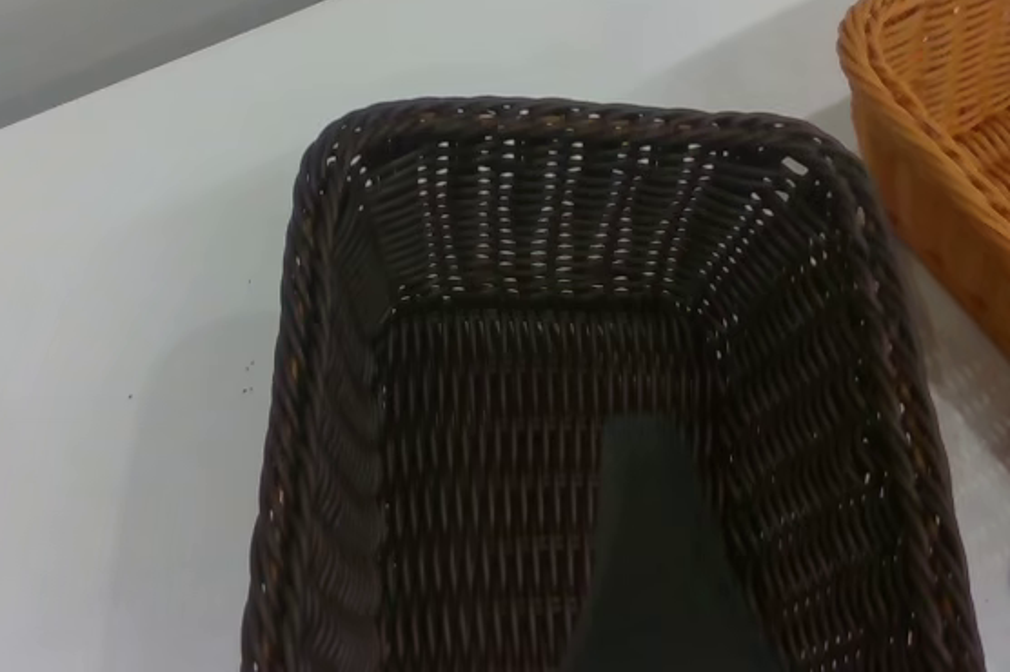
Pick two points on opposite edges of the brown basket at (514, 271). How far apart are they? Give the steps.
Physical size ≈ 20.4 cm
Opposite edges: (275, 385), (925, 385)
Size in pixels = 925 - 275 = 650 px
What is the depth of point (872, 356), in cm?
36.3
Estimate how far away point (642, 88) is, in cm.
55.2
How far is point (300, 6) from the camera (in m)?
0.659
